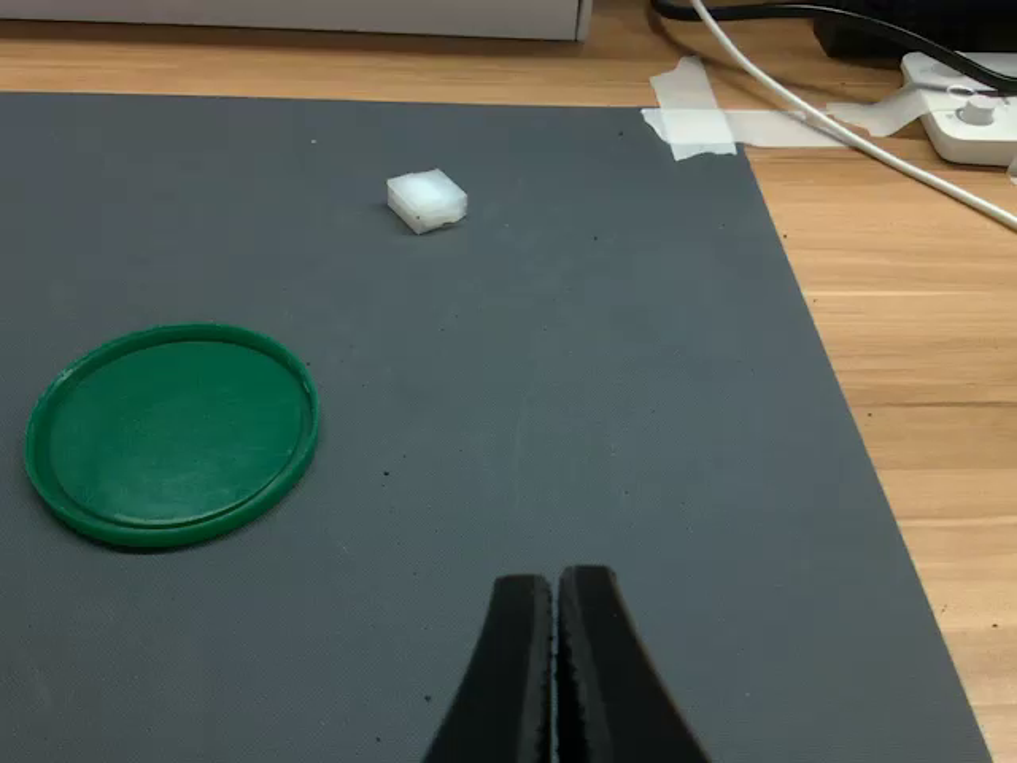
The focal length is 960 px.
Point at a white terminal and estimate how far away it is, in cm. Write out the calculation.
Location: (426, 197)
Opposite edges: (391, 209), (462, 191)
Span in pixels = √((462 - 391)² + (209 - 191)²) = 73 px
True span ≈ 2.9 cm
Depth = focal length · true span / span in pixels = 960 · 2.9 / 73 = 38.1 cm
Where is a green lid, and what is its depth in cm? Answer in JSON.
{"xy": [172, 431], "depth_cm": 29.5}
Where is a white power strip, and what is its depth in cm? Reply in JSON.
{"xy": [970, 108], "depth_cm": 43.4}
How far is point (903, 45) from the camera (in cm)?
49.1
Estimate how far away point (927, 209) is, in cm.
40.9
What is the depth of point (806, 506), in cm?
29.2
